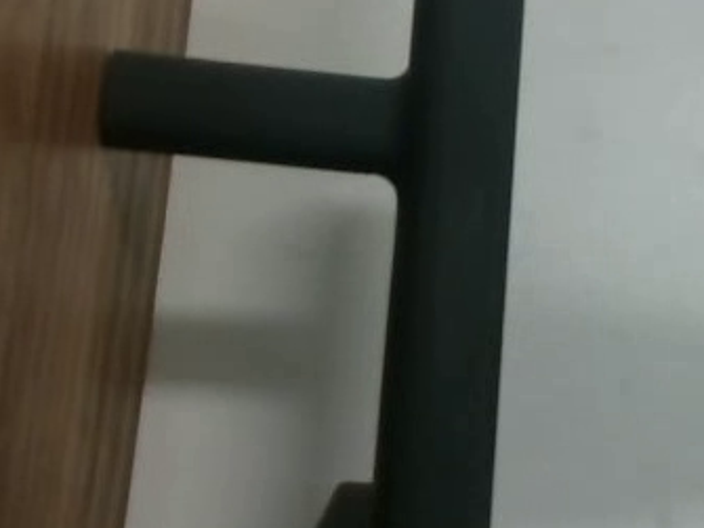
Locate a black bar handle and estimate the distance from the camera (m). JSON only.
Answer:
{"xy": [448, 299], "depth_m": 0.143}

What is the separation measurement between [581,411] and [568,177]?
45 mm

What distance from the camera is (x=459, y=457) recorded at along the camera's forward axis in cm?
14.0

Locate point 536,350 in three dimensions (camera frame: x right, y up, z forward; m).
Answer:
(0.035, -0.016, 0.238)

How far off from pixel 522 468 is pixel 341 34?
0.302 feet

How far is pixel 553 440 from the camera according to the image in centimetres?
23.4

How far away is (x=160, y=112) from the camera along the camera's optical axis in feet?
0.506

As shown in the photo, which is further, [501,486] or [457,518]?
[501,486]

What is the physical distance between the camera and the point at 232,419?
237 millimetres

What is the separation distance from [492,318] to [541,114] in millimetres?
111

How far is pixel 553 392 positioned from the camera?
0.773 ft

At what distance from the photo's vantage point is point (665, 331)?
23.7 centimetres

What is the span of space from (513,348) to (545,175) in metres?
0.035

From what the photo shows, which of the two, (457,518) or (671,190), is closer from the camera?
(457,518)

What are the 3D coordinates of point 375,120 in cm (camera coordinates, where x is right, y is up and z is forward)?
(0.3, 1.7, 15.4)

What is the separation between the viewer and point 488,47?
5.90 inches

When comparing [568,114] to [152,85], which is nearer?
[152,85]

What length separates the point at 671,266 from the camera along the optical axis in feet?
0.788
